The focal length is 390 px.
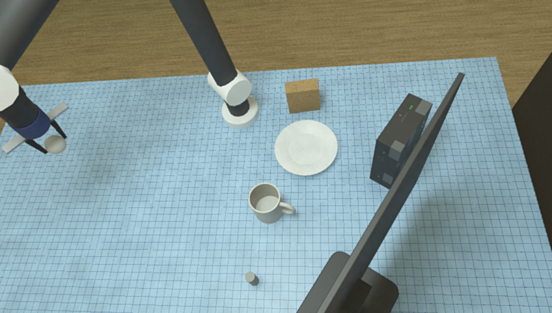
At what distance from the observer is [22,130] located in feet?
2.225

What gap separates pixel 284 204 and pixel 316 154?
195mm

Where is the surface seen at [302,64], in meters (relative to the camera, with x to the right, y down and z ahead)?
(0.164, -0.567, 2.397)

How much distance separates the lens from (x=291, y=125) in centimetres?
108.4

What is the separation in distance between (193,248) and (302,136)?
1.366 feet

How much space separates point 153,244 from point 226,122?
0.390 meters

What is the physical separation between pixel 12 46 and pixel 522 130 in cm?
140.4

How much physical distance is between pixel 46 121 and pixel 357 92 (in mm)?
785

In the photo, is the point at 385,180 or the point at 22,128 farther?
the point at 385,180

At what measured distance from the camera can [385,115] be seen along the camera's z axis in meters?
1.075

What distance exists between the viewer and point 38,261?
1.020m

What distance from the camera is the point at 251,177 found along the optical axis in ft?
3.431

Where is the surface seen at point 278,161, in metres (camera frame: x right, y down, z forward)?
(0.008, 0.013, 1.038)

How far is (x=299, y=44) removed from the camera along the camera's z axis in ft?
8.125

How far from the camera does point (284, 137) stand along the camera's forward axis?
1.074 meters

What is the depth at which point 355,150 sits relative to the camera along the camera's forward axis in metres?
1.039

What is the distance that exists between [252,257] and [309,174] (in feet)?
0.835

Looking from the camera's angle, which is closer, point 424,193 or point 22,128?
point 22,128

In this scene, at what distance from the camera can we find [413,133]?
81.3cm

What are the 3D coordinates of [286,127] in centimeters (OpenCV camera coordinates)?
(3.0, -8.1, 108.3)

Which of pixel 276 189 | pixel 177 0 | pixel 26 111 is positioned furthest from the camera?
pixel 276 189

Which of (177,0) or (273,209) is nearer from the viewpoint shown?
(177,0)

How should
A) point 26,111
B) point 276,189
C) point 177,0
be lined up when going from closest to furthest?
point 26,111, point 177,0, point 276,189
